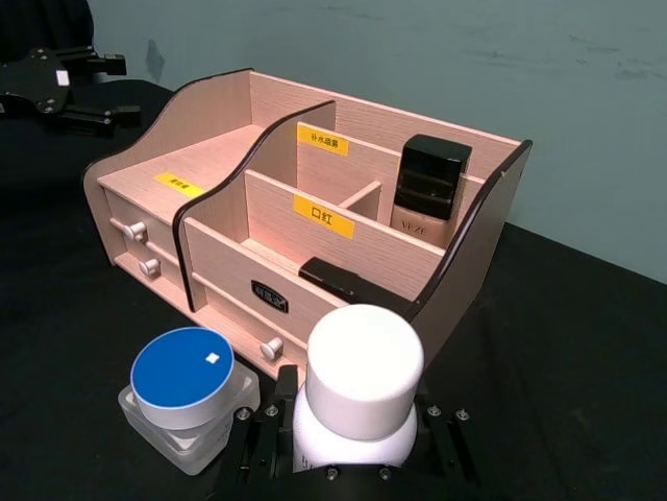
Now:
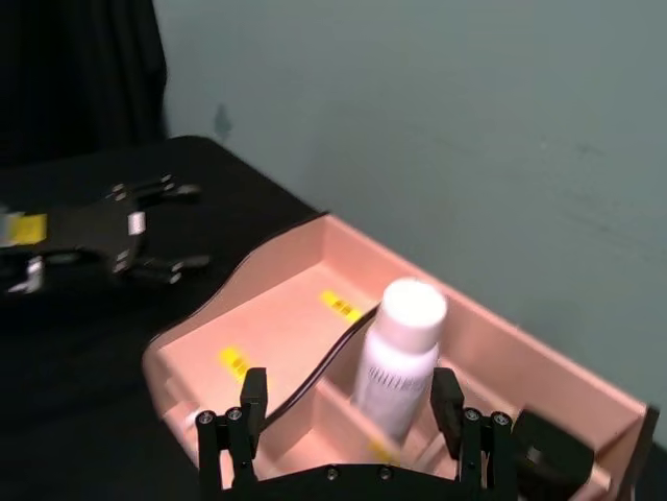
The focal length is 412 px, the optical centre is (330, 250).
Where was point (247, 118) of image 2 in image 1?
[177, 47]
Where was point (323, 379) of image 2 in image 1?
[252, 169]
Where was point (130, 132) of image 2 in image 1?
hidden
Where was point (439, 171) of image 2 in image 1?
[356, 44]
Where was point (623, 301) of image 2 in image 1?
[521, 119]
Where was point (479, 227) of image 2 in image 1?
[397, 88]
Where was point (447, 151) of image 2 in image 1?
[360, 22]
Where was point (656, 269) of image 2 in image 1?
[540, 79]
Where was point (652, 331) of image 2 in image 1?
[547, 139]
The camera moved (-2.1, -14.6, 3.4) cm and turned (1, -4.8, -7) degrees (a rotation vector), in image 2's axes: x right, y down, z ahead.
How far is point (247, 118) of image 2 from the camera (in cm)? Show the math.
Same point in image 1: (177, 47)
Lens distortion: small
Corrected for the turn = (177, 47) rotated by (-1, 4.8, 7) degrees = (241, 46)
Shift in y = 46 − 118 = -72 px
Pixels from centre = 46 − 250 = -204 px
Depth = (focal length × move down − pixels from centre × move ahead) / shift = (412 × (-14.6) − (-204) × 3.4) / (-72) = (-6015.2 − (-693.6)) / (-72) = -5321.6 / (-72) = 73.9 cm
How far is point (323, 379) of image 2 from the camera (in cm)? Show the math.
Same point in image 1: (252, 169)
Lens distortion: small
Corrected for the turn = (252, 169) rotated by (-1, 4.8, 7) degrees = (297, 171)
Shift in y = 171 − 379 = -208 px
Pixels from centre = 171 − 250 = -79 px
Depth = (focal length × move down − pixels from centre × move ahead) / shift = (412 × (-14.6) − (-79) × 3.4) / (-208) = (-6015.2 − (-268.6)) / (-208) = -5746.6 / (-208) = 27.6 cm
